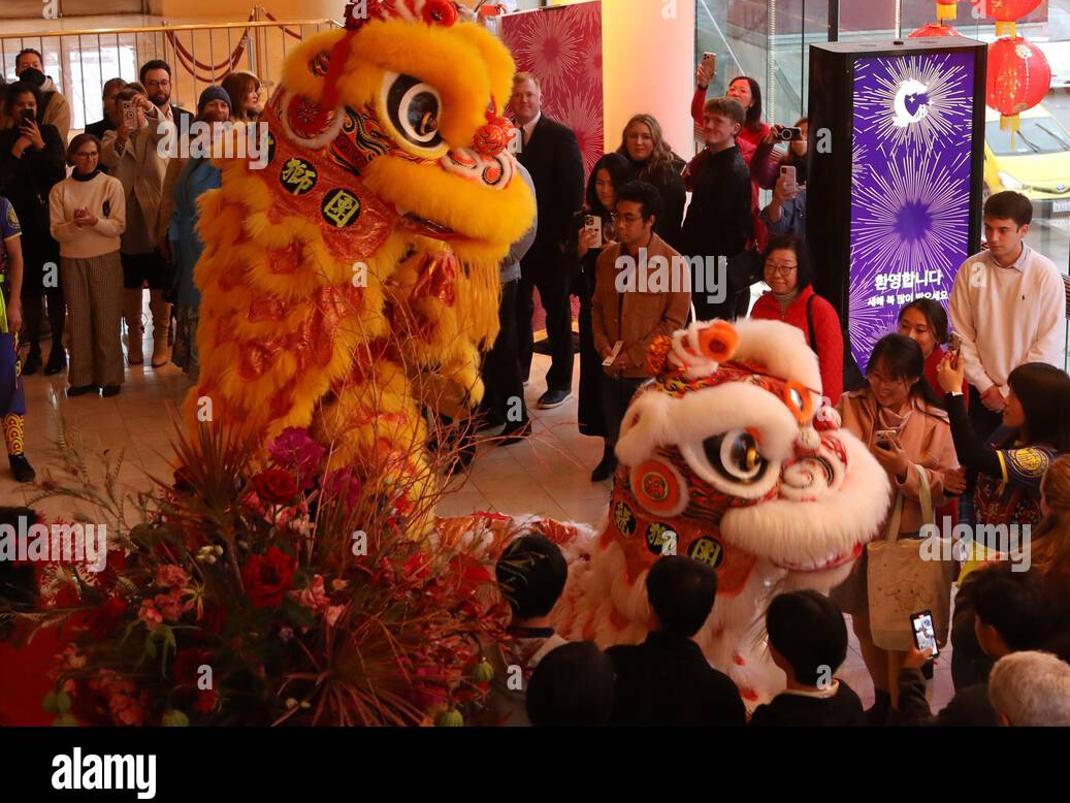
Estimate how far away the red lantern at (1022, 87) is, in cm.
669.5
